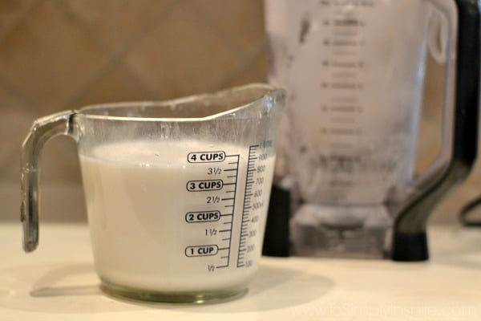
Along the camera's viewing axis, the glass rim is 830 millimeters out.
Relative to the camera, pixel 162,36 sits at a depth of 1032 millimeters.
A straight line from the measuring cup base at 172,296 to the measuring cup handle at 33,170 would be 131 millimeters long.
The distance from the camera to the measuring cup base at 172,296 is 725 millimeters.
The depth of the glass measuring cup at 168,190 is 699 millimeters.
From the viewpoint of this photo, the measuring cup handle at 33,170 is 733 millimeters away.
